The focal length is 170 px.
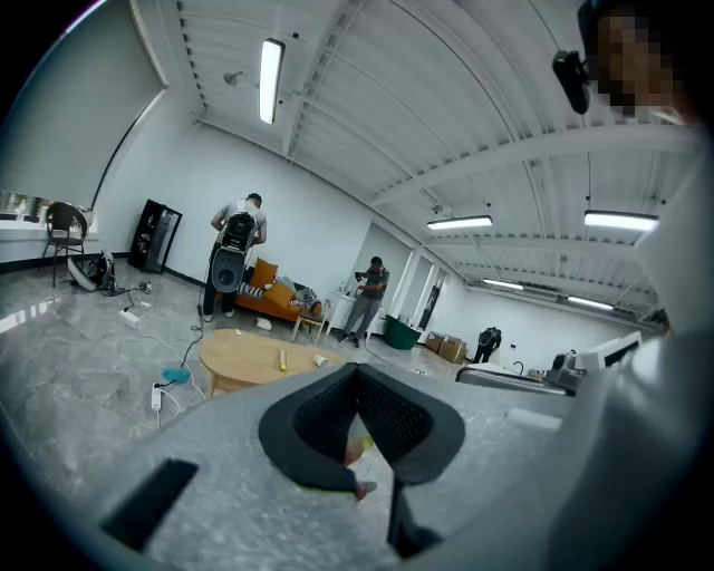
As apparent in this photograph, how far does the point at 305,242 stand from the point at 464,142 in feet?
9.27

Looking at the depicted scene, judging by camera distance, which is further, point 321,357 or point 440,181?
point 440,181

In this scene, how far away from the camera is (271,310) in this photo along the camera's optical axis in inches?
90.01

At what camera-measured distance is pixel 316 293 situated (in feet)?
10.62

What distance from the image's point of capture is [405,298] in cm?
458.7

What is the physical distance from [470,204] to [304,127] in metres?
2.80

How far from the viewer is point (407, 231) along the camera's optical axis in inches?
152.01

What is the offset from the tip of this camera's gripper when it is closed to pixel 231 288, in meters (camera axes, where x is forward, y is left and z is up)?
(1.426, 1.327, -0.022)

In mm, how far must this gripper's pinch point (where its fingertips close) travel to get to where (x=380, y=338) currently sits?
4304

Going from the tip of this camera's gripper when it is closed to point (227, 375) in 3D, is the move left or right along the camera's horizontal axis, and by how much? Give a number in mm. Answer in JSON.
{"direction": "left", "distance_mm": 581}

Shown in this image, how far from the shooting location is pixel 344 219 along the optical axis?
329.6 centimetres

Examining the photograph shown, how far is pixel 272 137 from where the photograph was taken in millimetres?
2231

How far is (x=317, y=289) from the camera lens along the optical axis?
3234mm

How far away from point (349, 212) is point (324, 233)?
717mm

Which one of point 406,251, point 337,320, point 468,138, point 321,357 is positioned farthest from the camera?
point 406,251

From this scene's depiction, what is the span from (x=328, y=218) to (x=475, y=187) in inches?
99.64

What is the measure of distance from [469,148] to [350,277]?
9.631 ft

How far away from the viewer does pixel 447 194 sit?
2.29 metres

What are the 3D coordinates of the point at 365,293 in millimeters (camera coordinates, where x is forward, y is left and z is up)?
(2876, -140, -218)

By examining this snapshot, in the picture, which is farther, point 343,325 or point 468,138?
point 343,325

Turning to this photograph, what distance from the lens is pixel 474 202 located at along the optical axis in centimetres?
215.0

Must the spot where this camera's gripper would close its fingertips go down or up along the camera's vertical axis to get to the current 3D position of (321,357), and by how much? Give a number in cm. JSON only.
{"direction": "down", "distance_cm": 44.9}

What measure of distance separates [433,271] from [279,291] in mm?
4313

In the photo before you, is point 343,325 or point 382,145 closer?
point 382,145

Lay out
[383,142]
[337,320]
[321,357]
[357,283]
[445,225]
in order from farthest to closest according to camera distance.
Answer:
[357,283] → [337,320] → [445,225] → [383,142] → [321,357]

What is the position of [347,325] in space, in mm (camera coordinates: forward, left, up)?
(2966, 174, -790)

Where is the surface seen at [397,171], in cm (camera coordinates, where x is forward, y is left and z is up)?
(227.6, -61.8, 168.2)
